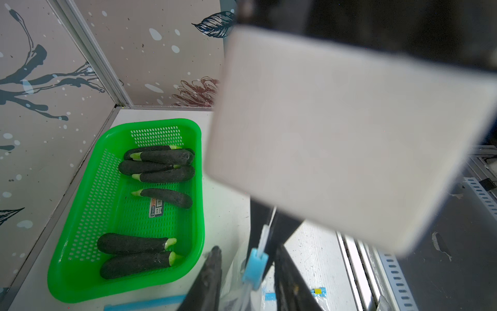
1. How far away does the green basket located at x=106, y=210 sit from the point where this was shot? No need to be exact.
0.42 m
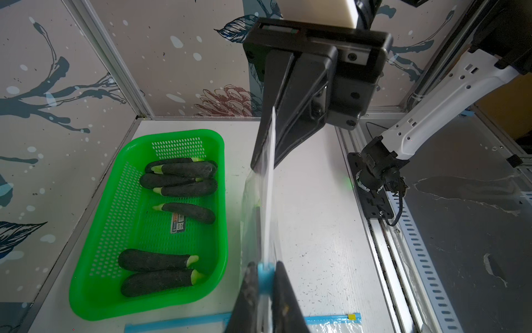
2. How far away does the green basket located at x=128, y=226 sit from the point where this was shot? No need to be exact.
0.44 m
